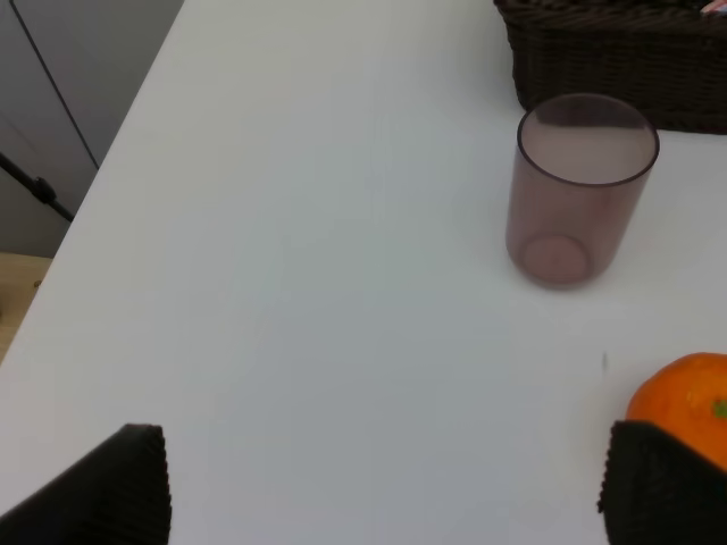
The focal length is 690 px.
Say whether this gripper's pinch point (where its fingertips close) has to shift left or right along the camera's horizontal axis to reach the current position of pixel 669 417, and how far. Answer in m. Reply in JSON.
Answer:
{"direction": "right", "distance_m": 0.133}

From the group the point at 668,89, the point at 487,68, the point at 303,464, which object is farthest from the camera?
the point at 487,68

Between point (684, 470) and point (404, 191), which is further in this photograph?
point (404, 191)

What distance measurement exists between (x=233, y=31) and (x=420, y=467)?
0.39 metres

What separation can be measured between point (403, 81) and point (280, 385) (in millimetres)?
262

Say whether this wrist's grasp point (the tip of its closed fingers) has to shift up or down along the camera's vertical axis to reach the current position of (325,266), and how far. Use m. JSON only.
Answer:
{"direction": "up", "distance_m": 0.037}

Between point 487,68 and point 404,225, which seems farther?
point 487,68

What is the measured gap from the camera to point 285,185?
0.47 metres

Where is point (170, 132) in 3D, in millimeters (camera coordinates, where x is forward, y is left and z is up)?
(498, 144, 104)

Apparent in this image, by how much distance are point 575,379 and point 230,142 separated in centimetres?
28.4

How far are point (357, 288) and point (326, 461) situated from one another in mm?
108

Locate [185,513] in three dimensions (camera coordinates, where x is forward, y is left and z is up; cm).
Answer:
(34.7, 9.2, -11.8)

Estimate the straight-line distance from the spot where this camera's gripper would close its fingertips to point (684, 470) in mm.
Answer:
48

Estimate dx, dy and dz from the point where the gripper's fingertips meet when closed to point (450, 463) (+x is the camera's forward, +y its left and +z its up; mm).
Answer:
(235, -38, -67)

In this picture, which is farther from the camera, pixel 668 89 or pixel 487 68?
pixel 487 68

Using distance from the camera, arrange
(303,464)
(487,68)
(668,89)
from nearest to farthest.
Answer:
(303,464)
(668,89)
(487,68)

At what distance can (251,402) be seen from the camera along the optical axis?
0.38 m

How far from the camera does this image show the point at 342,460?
1.184ft

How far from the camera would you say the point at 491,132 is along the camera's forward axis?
49.2 cm

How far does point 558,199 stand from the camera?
1.144 ft

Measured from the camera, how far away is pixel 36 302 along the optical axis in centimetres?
41.9

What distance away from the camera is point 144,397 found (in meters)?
0.38

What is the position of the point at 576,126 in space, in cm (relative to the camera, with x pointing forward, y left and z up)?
(38.3, -11.4, 8.3)

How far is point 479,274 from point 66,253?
260 mm

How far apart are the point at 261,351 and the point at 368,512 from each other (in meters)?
0.11

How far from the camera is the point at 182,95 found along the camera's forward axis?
519mm

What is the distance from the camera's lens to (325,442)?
1.201 feet
